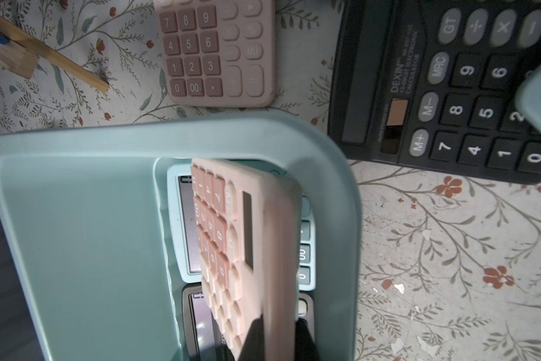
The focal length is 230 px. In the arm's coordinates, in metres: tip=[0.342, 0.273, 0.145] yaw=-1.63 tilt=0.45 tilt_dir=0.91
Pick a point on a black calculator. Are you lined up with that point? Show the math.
Black calculator: pixel (442, 106)
Where the gripper would land: (336, 227)
Error right in the picture ~ 0.068 m
Error up in the picture ~ 0.094 m
Picture right, in the arm's axes = (cos(yaw), sin(yaw)) = (cos(-1.63), sin(-1.63)) = (-0.059, -0.998)
Picture up, in the arm's axes = (-sin(yaw), cos(yaw)) = (0.998, -0.059)
Move = error right * picture right + error up * picture up = 0.068 * (-0.059, -0.998) + 0.094 * (0.998, -0.059) = (0.090, -0.073) m
Target = tip + move = (0.342, 0.273) + (0.090, -0.073) = (0.432, 0.200) m
Length of the move = sqrt(0.090**2 + (-0.073)**2) = 0.116 m
Lined up (within 0.02 m)? 0.116 >= 0.02, so no
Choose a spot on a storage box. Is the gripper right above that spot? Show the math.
Storage box: pixel (176, 131)
Where the gripper would land: (336, 227)
Error right in the picture ~ -0.036 m
Error up in the picture ~ 0.075 m
Picture right, in the arm's axes = (cos(yaw), sin(yaw)) = (cos(-1.63), sin(-1.63)) = (-0.059, -0.998)
Picture up, in the arm's axes = (-sin(yaw), cos(yaw)) = (0.998, -0.059)
Move = error right * picture right + error up * picture up = -0.036 * (-0.059, -0.998) + 0.075 * (0.998, -0.059) = (0.077, 0.032) m
Target = tip + move = (0.342, 0.273) + (0.077, 0.032) = (0.419, 0.305) m
Length of the move = sqrt(0.077**2 + 0.032**2) = 0.083 m
Lined up (within 0.02 m)? 0.083 >= 0.02, so no
